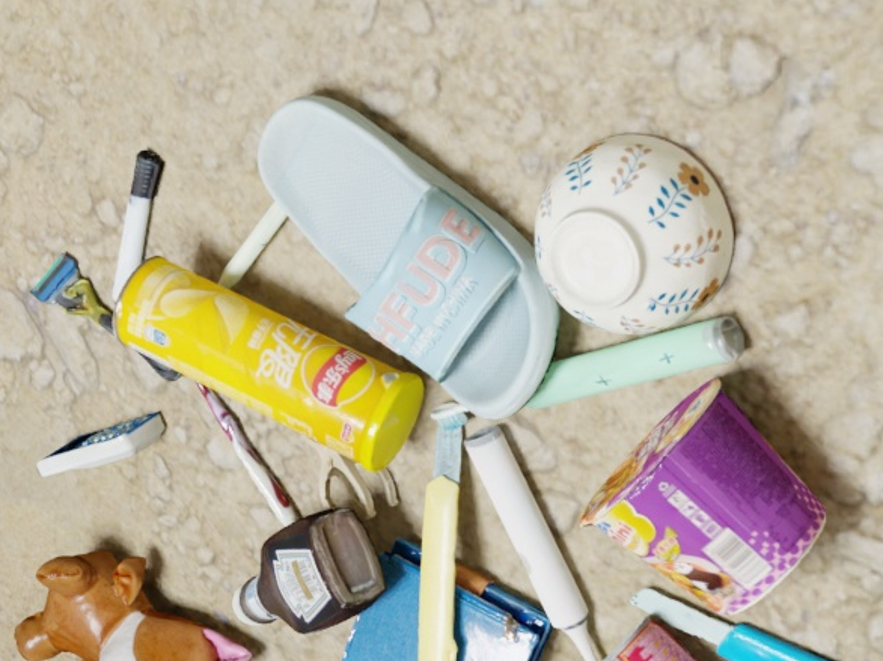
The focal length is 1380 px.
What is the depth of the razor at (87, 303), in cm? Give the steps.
Edge pixels: (55, 260), (175, 380)
Real size across the view ≈ 13.3 cm
Size in pixels = √((175 - 55)² + (380 - 260)²) = 170 px
Depth = focal length × real size / size in pixels = 1380 × 13.3 / 170 = 108.0 cm
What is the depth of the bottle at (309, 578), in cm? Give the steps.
Edge pixels: (234, 610), (373, 545)
Real size across the view ≈ 11.3 cm
Size in pixels = √((373 - 234)² + (610 - 545)²) = 153 px
Depth = focal length × real size / size in pixels = 1380 × 11.3 / 153 = 101.9 cm
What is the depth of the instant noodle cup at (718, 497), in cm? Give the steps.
Edge pixels: (718, 377), (584, 525)
Real size across the view ≈ 11.3 cm
Size in pixels = √((718 - 584)² + (525 - 377)²) = 200 px
Depth = focal length × real size / size in pixels = 1380 × 11.3 / 200 = 78.0 cm
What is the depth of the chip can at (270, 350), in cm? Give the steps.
Edge pixels: (119, 297), (413, 430)
Real size across the view ≈ 22.1 cm
Size in pixels = √((413 - 119)² + (430 - 297)²) = 323 px
Depth = focal length × real size / size in pixels = 1380 × 22.1 / 323 = 94.4 cm
